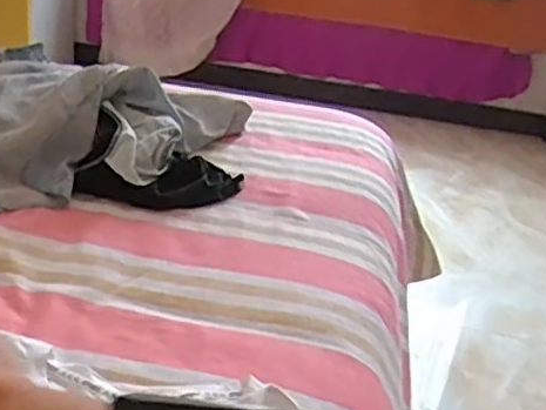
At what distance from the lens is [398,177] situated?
1171 mm

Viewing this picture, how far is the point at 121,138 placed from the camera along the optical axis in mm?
894

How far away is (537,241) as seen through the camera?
2.132 m

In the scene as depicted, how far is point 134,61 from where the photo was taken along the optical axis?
2.734m

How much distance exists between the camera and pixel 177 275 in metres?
0.748

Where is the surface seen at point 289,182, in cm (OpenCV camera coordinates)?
(2.1, -2.9, 97.8)

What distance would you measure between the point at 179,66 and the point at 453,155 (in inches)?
42.14

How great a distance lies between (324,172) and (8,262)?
47.0cm

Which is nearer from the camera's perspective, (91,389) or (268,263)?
(91,389)

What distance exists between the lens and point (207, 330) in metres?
0.676

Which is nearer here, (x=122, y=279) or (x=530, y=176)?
(x=122, y=279)

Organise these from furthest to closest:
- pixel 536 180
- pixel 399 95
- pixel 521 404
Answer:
1. pixel 399 95
2. pixel 536 180
3. pixel 521 404

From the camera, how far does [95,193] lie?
868mm

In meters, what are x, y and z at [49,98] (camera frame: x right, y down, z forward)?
(-0.287, -0.138, 0.925)

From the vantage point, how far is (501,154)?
2.696 meters

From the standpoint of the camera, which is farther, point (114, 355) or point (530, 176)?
point (530, 176)

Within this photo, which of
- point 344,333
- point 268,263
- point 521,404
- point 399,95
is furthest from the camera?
point 399,95

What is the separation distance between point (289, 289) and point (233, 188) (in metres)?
0.223

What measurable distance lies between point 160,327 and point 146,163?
0.275 m

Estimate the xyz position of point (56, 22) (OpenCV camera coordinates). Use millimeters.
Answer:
(-766, -647, 2554)

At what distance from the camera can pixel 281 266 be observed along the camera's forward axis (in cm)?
79.6

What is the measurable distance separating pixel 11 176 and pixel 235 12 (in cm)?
187.7

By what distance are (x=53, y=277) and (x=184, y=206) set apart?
211mm
